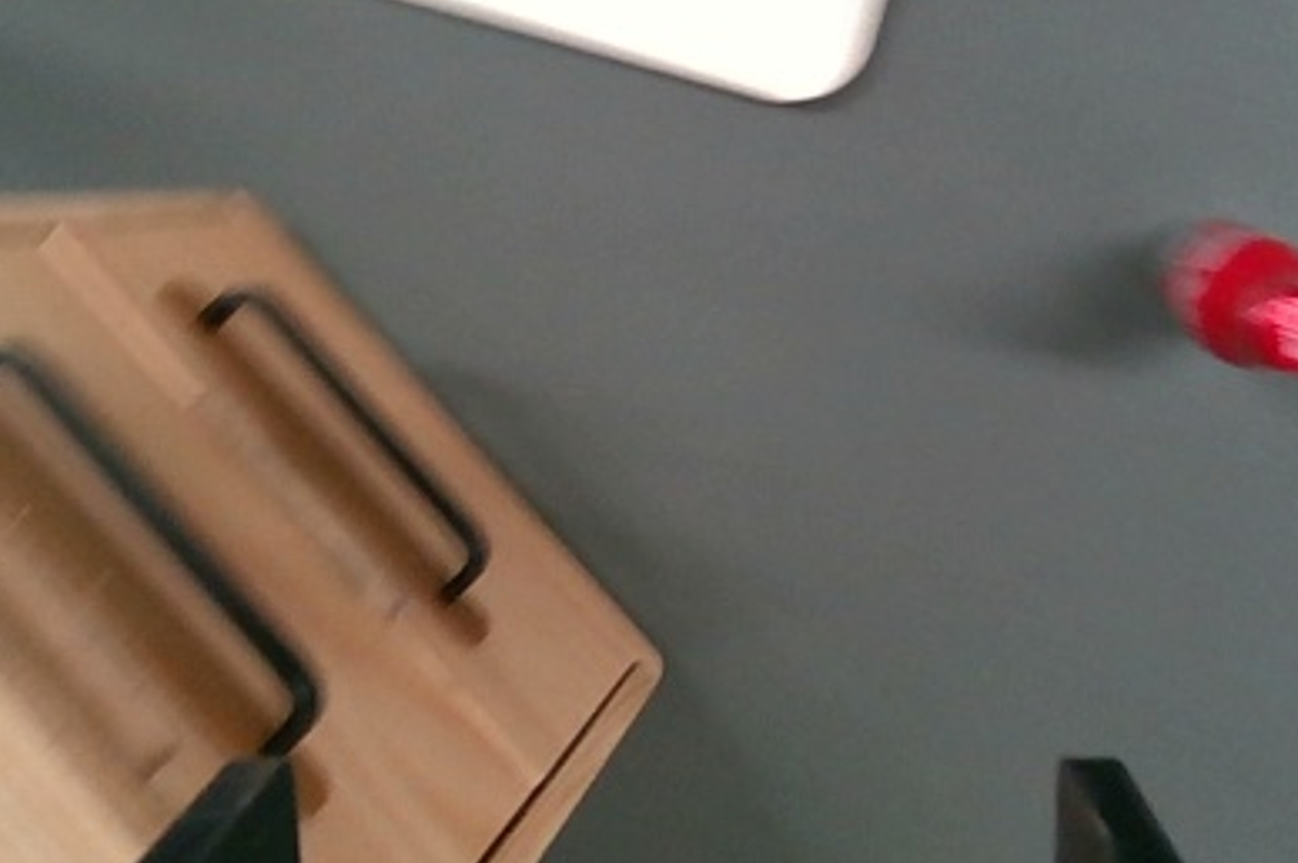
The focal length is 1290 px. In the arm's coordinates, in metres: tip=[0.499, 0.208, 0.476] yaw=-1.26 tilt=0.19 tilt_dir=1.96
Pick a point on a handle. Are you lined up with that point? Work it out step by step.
Handle: pixel (5, 356)
Where the gripper would land: (914, 305)
Gap right in the image ≈ -0.291 m
Gap up in the image ≈ 0.012 m (measured in the arm's xy plane; from this camera angle, the point appears below the landing spot)
Image right, in the arm's axes = (cos(yaw), sin(yaw)) = (cos(-1.26), sin(-1.26)) = (0.306, -0.952)
Image up, in the arm's axes = (-sin(yaw), cos(yaw)) = (0.952, 0.306)
Move = gap right × image right + gap up × image up = -0.291 × (0.306, -0.952) + 0.012 × (0.952, 0.306) = (-0.078, 0.281) m
Target = tip + move = (0.499, 0.208) + (-0.078, 0.281) = (0.421, 0.489) m
Distance to move = √((-0.078)² + 0.281²) = 0.292 m
Lined up (within 0.02 m)? 0.292 ≥ 0.02, so no
